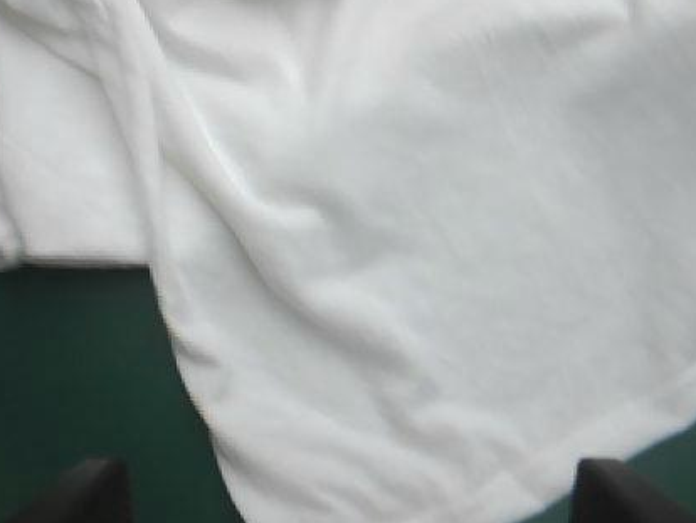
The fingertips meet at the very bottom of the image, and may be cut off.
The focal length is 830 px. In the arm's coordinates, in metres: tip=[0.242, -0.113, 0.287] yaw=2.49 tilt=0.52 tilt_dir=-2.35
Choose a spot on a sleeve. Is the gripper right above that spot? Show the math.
Sleeve: at (54, 200)
Where the gripper would land: (315, 461)
Error right in the image ≈ -0.098 m
Error up in the image ≈ 0.102 m
Image right, in the arm's axes = (cos(yaw), sin(yaw)) = (cos(2.49), sin(2.49)) = (-0.795, 0.606)
Image up, in the arm's axes = (-sin(yaw), cos(yaw)) = (-0.606, -0.795)
Move = error right × image right + error up × image up = -0.098 × (-0.795, 0.606) + 0.102 × (-0.606, -0.795) = (0.016, -0.140) m
Goal = tip + move = (0.242, -0.113) + (0.016, -0.140) = (0.258, -0.253) m
Distance to move = √(0.016² + (-0.140)²) = 0.141 m
Lined up (within 0.02 m)? 0.141 ≥ 0.02, so no
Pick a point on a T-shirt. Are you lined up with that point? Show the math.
T-shirt: at (473, 206)
Where the gripper would land: (315, 461)
Error right in the image ≈ 0.067 m
Error up in the image ≈ 0.102 m
Image right, in the arm's axes = (cos(yaw), sin(yaw)) = (cos(2.49), sin(2.49)) = (-0.795, 0.606)
Image up, in the arm's axes = (-sin(yaw), cos(yaw)) = (-0.606, -0.795)
Move = error right × image right + error up × image up = 0.067 × (-0.795, 0.606) + 0.102 × (-0.606, -0.795) = (-0.115, -0.040) m
Goal = tip + move = (0.242, -0.113) + (-0.115, -0.040) = (0.127, -0.153) m
Distance to move = √((-0.115)² + (-0.040)²) = 0.122 m
Lined up (within 0.02 m)? 0.122 ≥ 0.02, so no
